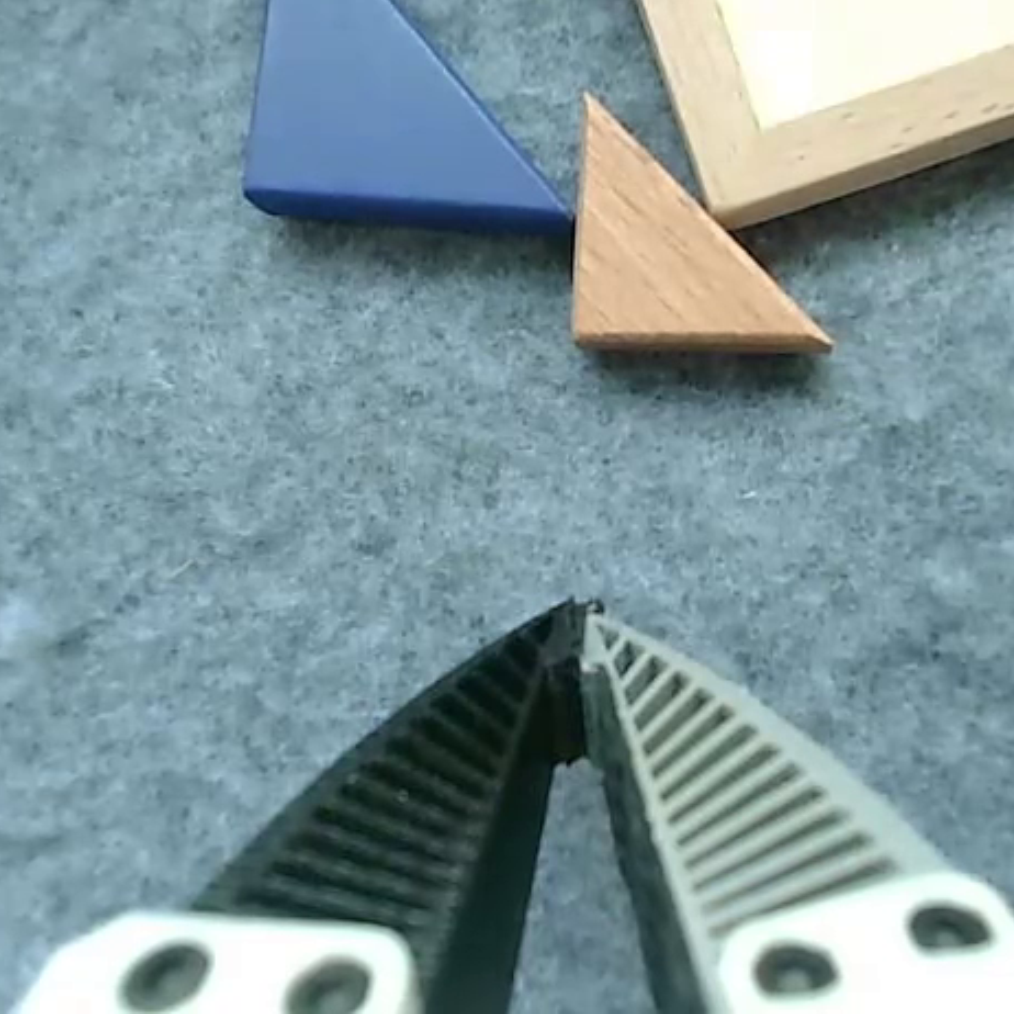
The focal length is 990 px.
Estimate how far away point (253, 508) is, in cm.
14.4
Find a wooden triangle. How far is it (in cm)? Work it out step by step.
Pixel: (659, 268)
Opposite edges: (581, 346), (710, 217)
Size in pixels = √((710 - 581)² + (346 - 217)²) = 182 px
Physical size ≈ 2.4 cm
Depth = focal length · physical size / size in pixels = 990 · 2.4 / 182 = 13.1 cm
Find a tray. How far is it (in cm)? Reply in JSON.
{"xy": [966, 60], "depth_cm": 12.8}
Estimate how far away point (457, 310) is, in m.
0.14
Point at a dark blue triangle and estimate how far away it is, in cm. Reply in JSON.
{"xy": [376, 115], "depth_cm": 13.7}
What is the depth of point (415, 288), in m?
0.14
